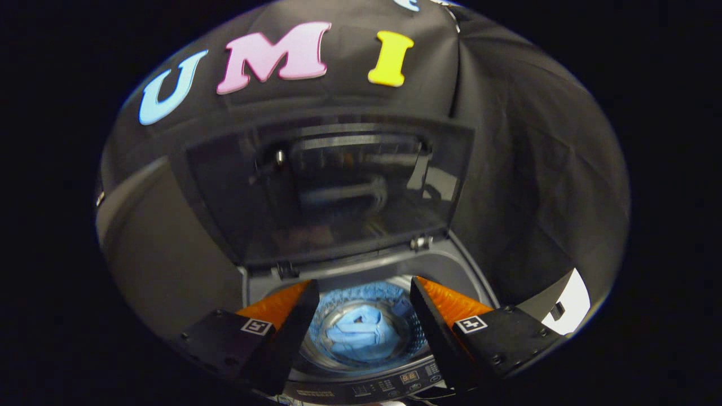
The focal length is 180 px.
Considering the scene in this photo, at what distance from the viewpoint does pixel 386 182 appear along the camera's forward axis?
0.21m

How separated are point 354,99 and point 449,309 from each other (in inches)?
26.93

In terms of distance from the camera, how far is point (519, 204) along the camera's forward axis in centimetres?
52.0

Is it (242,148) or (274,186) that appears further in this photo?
(274,186)

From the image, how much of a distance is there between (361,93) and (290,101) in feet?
0.81

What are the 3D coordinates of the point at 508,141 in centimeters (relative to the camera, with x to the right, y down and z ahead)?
(53.9, -29.8, 48.8)

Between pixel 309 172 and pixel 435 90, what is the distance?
775 millimetres

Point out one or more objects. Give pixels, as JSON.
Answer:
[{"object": "light blue garment", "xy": [357, 335]}, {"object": "top-loading washing machine", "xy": [451, 265]}]

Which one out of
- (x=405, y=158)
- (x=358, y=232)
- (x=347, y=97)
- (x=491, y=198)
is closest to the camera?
(x=405, y=158)

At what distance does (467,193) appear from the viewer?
0.74m

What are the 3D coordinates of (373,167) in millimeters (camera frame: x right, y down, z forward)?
(9, -53, 194)

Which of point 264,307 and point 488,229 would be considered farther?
point 488,229

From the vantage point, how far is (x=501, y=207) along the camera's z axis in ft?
1.98

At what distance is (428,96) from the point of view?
604 millimetres

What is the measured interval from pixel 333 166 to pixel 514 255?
0.81m

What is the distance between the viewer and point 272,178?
168 mm

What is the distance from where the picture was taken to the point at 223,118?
37.9 cm

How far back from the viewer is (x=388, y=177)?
0.21 m
